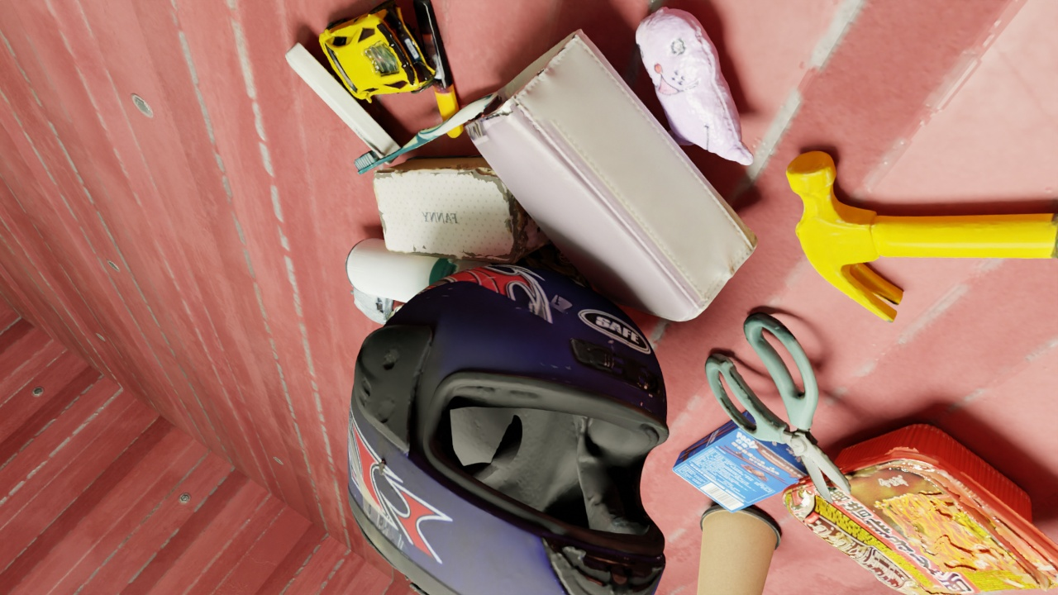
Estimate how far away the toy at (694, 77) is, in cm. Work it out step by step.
Opposite edges: (671, 8), (721, 157)
Physical size parallel to the image plane: about 10.3 cm
Size in the image = sqrt((721 - 671)^2 + (157 - 8)^2) = 157 px
Focal length: about 760 px
Depth = focal length * physical size / size in the image = 760 * 10.3 / 157 = 49.9 cm
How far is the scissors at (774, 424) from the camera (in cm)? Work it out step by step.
Opposite edges: (743, 328), (849, 488)
Physical size parallel to the image plane: about 16.1 cm
Size in the image = sqrt((849 - 743)^2 + (488 - 328)^2) = 192 px
Depth = focal length * physical size / size in the image = 760 * 16.1 / 192 = 63.7 cm
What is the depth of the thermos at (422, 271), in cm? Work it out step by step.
Opposite edges: (345, 269), (485, 263)
Physical size parallel to the image plane: about 14.8 cm
Size in the image = sqrt((485 - 345)^2 + (269 - 263)^2) = 140 px
Depth = focal length * physical size / size in the image = 760 * 14.8 / 140 = 80.3 cm
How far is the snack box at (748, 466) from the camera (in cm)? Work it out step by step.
Opposite edges: (673, 467), (806, 475)
Physical size parallel to the image plane: about 14.1 cm
Size in the image = sqrt((806 - 673)^2 + (475 - 467)^2) = 133 px
Depth = focal length * physical size / size in the image = 760 * 14.1 / 133 = 80.6 cm
